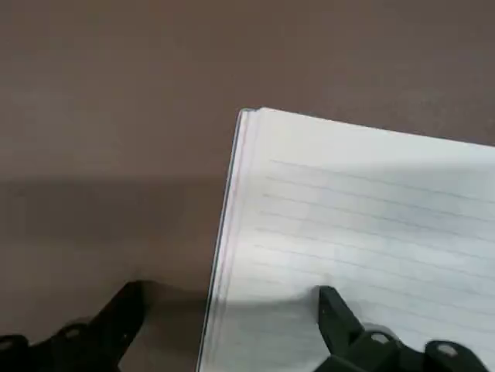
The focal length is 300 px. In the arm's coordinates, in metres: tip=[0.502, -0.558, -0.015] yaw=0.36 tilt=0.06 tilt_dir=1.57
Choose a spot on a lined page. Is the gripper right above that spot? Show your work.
Lined page: at (371, 209)
Going straight down, the gripper lands at: (232, 287)
Gap right in the image ≈ 0.064 m
Gap up in the image ≈ 0.042 m
Image right, in the arm's axes = (cos(yaw), sin(yaw)) = (cos(0.36), sin(0.36)) = (0.936, 0.352)
Image up, in the arm's axes = (-sin(yaw), cos(yaw)) = (-0.352, 0.936)
Move = gap right × image right + gap up × image up = 0.064 × (0.936, 0.352) + 0.042 × (-0.352, 0.936) = (0.045, 0.062) m
Goal = tip + move = (0.502, -0.558) + (0.045, 0.062) = (0.547, -0.496) m
Distance to move = √(0.045² + 0.062²) = 0.077 m
Lined up (within 0.02 m)? 0.077 ≥ 0.02, so no
